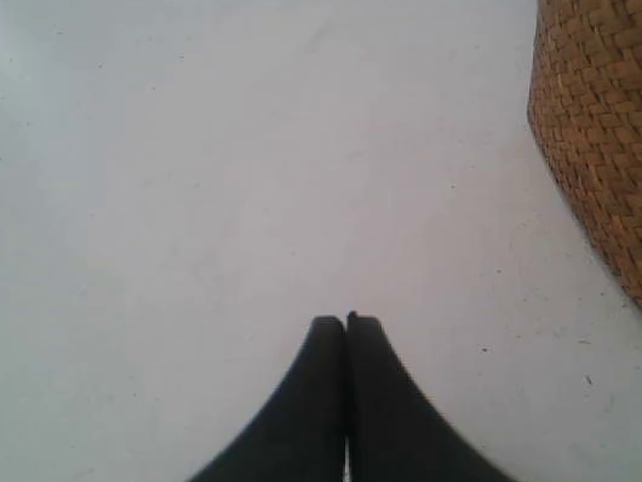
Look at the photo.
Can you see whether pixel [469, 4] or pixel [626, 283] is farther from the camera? Pixel [469, 4] is the farther one.
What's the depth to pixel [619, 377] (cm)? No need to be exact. About 23 centimeters.
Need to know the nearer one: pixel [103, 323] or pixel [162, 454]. Pretty sure it's pixel [162, 454].
